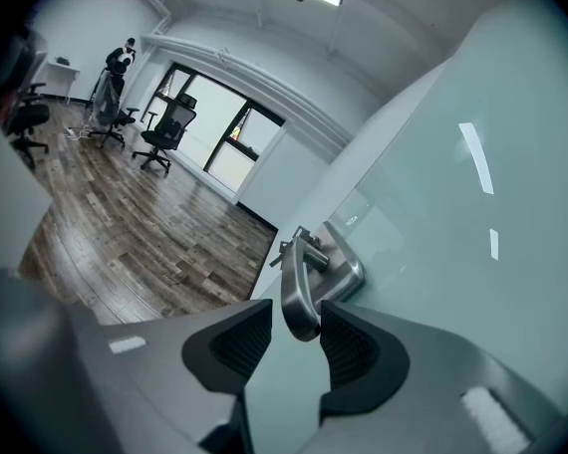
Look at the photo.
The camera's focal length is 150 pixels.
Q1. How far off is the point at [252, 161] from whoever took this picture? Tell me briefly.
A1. About 2.44m from the camera.

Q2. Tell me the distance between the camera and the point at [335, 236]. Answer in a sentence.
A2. The point at [335, 236] sits about 0.20m away.

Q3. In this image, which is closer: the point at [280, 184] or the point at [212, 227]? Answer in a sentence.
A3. The nearer one is the point at [212, 227].

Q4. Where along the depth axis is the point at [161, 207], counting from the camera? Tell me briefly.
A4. Roughly 1.36m from the viewpoint.

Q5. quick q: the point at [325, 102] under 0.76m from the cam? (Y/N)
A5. N

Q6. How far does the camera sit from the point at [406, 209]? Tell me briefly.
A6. Close to 0.15m.

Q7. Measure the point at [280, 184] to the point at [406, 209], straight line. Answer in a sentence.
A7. I'd say 2.32m.

